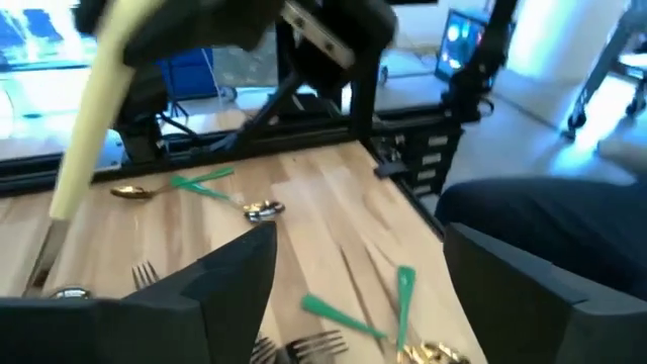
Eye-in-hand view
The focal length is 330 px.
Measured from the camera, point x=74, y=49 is 2.564 metres away.
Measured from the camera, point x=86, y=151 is 0.130 metres away.
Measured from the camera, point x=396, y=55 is 3.568 metres away.
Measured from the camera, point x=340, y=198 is 0.508 metres away.
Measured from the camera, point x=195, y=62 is 2.173 metres away.
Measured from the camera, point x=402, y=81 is 2.955 metres away.
